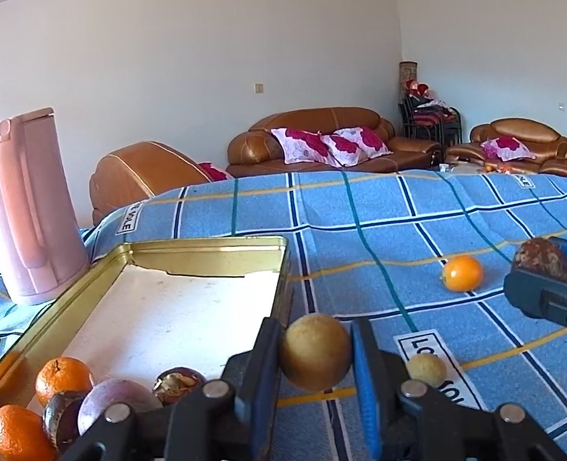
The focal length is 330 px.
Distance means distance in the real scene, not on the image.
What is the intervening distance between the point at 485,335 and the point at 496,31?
14.906 feet

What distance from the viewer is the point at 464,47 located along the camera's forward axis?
131.36 inches

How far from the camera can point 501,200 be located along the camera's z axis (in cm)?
41.5

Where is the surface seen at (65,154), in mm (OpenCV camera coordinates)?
(-1585, -558, 1948)

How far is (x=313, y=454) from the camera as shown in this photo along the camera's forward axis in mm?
153

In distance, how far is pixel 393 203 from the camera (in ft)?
1.375

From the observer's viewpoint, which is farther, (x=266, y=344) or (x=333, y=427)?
(x=333, y=427)

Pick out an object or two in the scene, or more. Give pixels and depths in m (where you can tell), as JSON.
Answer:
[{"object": "gold tin tray", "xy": [218, 248], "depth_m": 0.332}, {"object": "round tan fruit", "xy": [315, 351], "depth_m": 0.101}, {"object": "small yellowish fruit", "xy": [427, 370], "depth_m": 0.177}, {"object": "pink kettle", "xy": [24, 205]}]

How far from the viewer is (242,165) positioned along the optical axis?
8.744 ft

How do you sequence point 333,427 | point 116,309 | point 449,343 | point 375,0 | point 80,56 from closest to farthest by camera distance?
point 333,427
point 449,343
point 116,309
point 80,56
point 375,0

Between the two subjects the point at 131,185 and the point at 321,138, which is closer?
the point at 131,185

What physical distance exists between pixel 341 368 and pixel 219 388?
4.4 cm

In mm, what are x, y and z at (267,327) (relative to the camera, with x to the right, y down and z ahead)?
(-6, 33, 110)

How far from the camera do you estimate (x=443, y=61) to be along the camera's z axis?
3.629m

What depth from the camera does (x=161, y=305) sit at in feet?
0.982

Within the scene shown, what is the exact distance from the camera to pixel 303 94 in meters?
3.180

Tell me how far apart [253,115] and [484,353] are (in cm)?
296.1

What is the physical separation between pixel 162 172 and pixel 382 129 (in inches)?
112.94
